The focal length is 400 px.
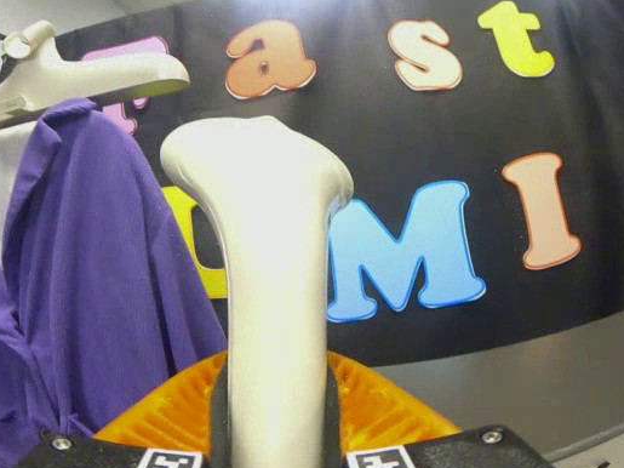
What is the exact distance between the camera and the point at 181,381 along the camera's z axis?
0.384 ft

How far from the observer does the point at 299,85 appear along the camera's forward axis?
911 millimetres

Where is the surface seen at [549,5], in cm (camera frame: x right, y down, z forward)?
(74.0, -72.8, 83.2)

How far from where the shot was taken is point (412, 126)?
2.874 feet

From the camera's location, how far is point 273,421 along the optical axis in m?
0.107

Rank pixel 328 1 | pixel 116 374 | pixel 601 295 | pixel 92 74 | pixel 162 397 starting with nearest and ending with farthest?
1. pixel 162 397
2. pixel 116 374
3. pixel 92 74
4. pixel 601 295
5. pixel 328 1

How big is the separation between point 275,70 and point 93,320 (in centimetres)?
83.9

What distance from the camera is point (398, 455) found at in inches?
2.92

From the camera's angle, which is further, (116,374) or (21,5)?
(21,5)

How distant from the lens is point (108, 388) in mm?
298

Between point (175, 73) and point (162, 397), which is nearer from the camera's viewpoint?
point (162, 397)

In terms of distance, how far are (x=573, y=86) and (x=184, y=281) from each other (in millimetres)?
1057

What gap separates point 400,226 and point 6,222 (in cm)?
74.7

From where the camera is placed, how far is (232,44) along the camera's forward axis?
92.8 centimetres

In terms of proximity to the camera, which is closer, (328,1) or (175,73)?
(175,73)

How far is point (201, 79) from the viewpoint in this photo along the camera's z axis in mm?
921

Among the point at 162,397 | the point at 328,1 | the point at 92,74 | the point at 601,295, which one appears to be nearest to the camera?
the point at 162,397

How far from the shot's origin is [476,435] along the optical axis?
77 mm

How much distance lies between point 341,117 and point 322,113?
0.147ft

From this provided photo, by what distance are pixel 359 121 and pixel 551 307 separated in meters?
0.694

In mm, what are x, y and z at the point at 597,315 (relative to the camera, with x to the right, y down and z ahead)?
(716, 265, 787)

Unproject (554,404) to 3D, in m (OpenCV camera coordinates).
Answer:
(0.295, 0.248, 0.372)

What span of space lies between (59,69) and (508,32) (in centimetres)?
106.0
